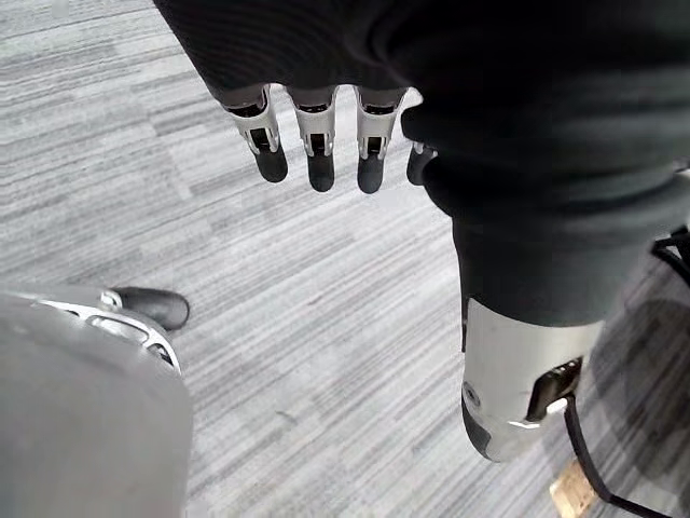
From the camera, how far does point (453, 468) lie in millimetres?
630

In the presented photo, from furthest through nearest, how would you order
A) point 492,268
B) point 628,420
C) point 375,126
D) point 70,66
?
point 628,420, point 70,66, point 375,126, point 492,268

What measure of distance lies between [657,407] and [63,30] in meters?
1.496

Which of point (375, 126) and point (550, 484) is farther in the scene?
point (550, 484)

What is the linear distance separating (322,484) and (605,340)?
0.747 meters

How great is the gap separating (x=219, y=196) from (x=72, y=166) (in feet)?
0.671

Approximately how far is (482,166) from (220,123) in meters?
0.614

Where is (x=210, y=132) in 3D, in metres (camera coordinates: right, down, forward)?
(-0.246, -0.234, 0.560)

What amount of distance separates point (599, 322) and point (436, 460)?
651mm

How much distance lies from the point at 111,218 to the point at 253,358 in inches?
11.85

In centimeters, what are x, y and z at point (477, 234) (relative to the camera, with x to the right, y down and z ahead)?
(2.7, -0.7, 7.0)

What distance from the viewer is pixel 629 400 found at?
0.812m

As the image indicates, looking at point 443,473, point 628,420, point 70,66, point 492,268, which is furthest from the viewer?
point 628,420

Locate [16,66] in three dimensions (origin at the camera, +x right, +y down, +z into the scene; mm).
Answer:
(-510, -306, 481)

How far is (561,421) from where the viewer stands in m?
0.732

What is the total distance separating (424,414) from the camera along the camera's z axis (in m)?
0.619

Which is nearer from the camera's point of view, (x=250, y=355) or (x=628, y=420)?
(x=250, y=355)

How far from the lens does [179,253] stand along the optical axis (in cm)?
51.4

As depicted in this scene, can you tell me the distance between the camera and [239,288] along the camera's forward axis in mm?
535

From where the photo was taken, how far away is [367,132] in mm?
159

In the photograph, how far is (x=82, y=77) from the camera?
0.509 metres

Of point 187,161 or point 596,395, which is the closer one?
point 187,161

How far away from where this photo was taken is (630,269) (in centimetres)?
6.6
